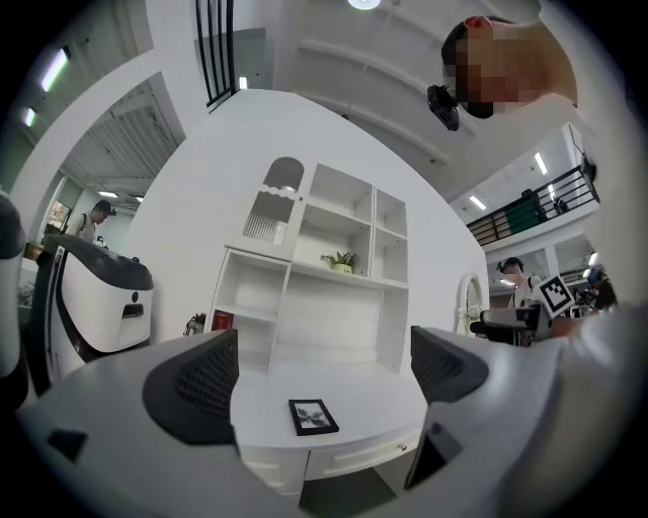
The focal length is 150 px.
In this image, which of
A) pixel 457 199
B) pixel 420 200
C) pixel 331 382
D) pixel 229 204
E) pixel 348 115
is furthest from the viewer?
pixel 457 199

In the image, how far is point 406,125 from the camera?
9.194ft

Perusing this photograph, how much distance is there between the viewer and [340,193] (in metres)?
1.050

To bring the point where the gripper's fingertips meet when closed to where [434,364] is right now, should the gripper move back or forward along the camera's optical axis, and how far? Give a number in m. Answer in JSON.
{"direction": "back", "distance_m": 0.057}

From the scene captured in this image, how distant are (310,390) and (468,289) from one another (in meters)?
1.773

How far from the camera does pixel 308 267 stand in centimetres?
68.7

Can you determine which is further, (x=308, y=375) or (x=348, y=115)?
(x=348, y=115)

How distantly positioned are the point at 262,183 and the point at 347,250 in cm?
65.6

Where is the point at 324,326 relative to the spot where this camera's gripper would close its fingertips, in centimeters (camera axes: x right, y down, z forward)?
(-2.3, 37.7, 79.4)

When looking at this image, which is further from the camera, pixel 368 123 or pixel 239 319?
pixel 368 123

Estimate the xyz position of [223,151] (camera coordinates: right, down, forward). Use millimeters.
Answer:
(-888, -915, 1003)

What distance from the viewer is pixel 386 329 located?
35.97 inches

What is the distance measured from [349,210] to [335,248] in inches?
12.91

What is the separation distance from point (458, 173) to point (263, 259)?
18.000 feet

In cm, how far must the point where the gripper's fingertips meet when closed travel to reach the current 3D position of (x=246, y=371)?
66.2

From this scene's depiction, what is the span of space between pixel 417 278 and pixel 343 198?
89.1 centimetres

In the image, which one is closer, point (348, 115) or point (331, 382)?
point (331, 382)

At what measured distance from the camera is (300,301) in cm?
90.2

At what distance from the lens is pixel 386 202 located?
40.87 inches

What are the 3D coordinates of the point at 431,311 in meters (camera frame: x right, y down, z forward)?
(0.908, 0.465, 1.131)

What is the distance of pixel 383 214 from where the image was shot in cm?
117.8

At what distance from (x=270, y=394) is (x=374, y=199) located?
1088 mm

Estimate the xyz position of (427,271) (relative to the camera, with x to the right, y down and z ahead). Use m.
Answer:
(0.904, 0.127, 1.222)

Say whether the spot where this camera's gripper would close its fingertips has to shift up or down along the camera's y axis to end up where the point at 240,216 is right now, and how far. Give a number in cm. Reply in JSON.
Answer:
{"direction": "up", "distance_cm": 23.9}

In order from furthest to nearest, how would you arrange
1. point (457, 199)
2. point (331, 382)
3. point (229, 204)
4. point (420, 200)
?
point (457, 199) > point (420, 200) > point (229, 204) > point (331, 382)

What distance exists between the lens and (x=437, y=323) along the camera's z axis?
1.121m

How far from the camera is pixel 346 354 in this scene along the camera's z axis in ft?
2.798
